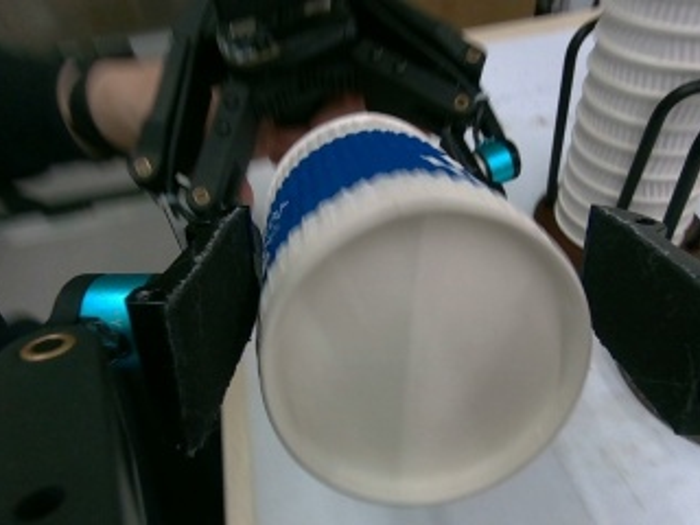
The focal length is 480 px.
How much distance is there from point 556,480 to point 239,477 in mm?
147

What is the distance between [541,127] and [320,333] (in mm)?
403

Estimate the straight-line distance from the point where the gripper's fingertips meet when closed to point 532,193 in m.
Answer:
0.274

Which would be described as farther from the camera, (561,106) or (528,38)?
(528,38)

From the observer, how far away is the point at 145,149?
6.27 inches

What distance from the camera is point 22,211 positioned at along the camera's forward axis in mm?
1446

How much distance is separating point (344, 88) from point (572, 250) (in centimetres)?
18.6

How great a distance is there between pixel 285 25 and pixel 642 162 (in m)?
0.176

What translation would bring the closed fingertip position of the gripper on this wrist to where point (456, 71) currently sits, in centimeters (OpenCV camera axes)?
(2.2, -7.5, 5.5)

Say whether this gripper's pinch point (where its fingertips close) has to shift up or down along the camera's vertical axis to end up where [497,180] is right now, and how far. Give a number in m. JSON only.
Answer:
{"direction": "up", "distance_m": 0.035}

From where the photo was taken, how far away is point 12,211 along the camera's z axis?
1.434 m

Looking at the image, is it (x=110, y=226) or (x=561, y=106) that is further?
(x=110, y=226)

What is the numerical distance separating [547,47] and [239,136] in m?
0.495

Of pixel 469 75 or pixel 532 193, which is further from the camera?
pixel 532 193

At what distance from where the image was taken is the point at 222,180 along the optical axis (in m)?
0.157

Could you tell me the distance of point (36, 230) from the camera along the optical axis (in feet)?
4.626

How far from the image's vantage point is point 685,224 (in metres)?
0.264

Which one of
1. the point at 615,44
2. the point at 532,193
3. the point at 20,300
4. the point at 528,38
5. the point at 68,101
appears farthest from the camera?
the point at 20,300

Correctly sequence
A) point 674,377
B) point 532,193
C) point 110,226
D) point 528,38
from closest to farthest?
1. point 674,377
2. point 532,193
3. point 528,38
4. point 110,226

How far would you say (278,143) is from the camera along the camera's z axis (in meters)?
0.196

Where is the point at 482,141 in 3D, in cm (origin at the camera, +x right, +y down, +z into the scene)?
(4.8, -4.4, 16.8)

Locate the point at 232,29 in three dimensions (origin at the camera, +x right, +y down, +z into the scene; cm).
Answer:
(-3.9, -7.9, 16.2)

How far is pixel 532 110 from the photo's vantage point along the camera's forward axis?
43.6 centimetres

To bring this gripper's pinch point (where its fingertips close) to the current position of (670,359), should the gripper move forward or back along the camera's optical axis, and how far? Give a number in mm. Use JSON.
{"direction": "back", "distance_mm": 41}

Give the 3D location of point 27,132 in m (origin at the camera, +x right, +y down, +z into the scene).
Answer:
(-0.188, -0.076, 0.289)

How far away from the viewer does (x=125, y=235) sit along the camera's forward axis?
4.436 ft

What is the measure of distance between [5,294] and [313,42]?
54.48 inches
